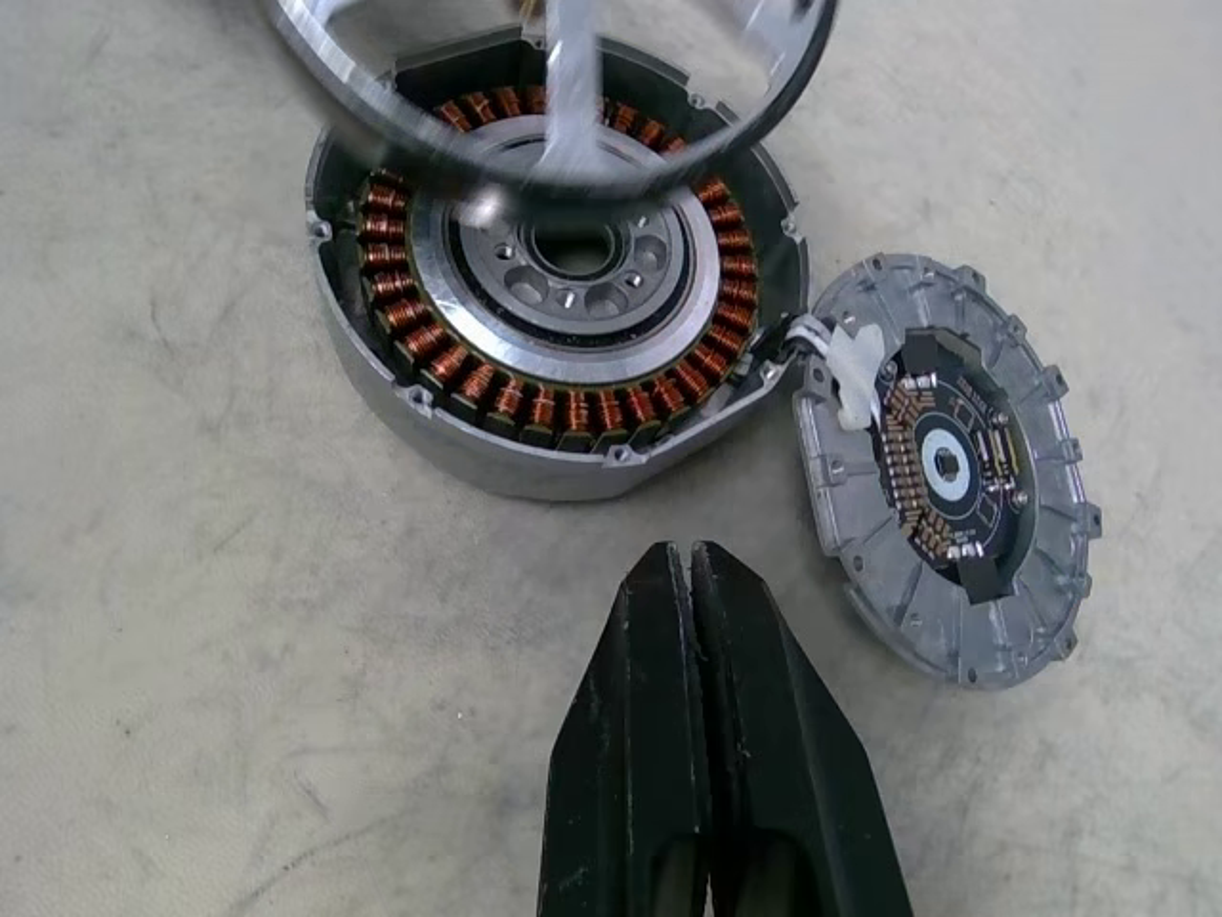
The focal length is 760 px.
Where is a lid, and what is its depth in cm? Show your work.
Pixel: (957, 516)
Edges: (887, 254), (1003, 686)
Apparent size = √((1003 − 887)² + (686 − 254)²) = 447 px
True size ≈ 6.9 cm
Distance = focal length × true size / apparent size = 760 × 6.9 / 447 = 11.7 cm
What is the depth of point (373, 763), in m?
0.094
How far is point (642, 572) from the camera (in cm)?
9.0
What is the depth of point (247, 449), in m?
0.104
